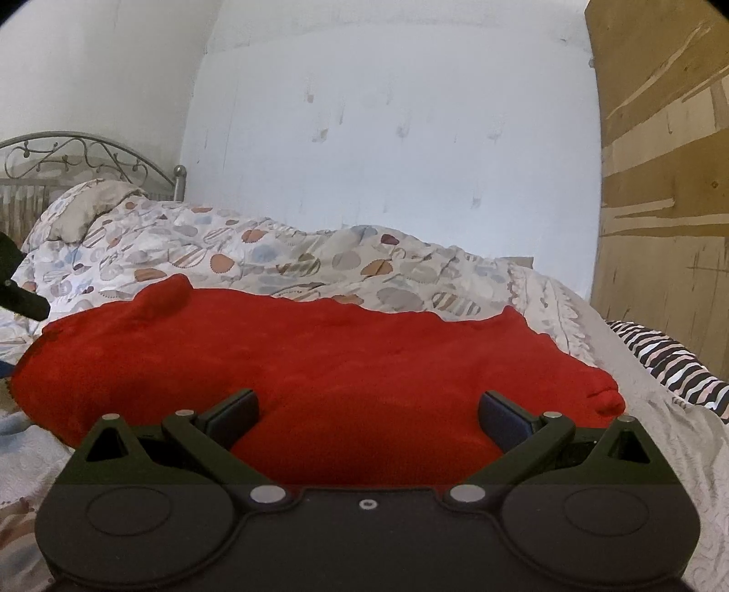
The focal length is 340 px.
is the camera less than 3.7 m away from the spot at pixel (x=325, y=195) yes
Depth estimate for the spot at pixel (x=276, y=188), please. Close to 1.66 m.
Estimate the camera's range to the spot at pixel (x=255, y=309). Its depth is about 0.28 m.
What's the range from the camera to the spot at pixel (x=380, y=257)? The camera is 0.65 m from the spot at pixel (x=380, y=257).
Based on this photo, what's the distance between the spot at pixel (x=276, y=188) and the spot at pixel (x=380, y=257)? Approximately 1.25 m.
